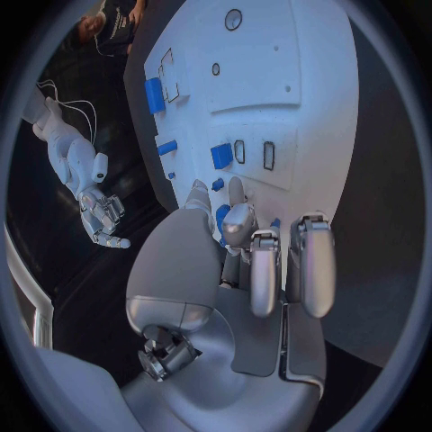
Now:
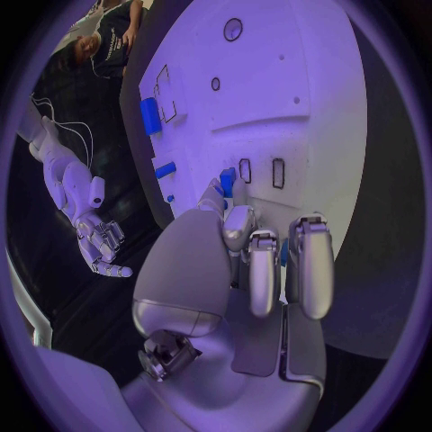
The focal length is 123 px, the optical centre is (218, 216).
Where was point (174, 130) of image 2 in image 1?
[176, 109]
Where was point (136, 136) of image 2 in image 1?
[140, 114]
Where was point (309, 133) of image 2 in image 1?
[299, 121]
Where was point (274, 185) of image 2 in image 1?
[265, 167]
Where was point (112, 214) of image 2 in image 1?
[114, 190]
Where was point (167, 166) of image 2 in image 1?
[169, 143]
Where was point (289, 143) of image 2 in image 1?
[279, 128]
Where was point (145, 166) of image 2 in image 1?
[148, 143]
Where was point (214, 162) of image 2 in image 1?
[212, 142]
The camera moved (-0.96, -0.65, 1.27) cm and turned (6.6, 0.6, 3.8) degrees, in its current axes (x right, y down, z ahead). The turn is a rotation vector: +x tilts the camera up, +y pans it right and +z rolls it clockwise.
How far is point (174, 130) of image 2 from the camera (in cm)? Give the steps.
Match in image 1: (176, 109)
Lens distortion: too large to triangulate
Depth by eye: about 18.7 cm
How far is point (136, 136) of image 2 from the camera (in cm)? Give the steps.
Match in image 1: (140, 114)
Lens distortion: too large to triangulate
Depth by eye: about 33.3 cm
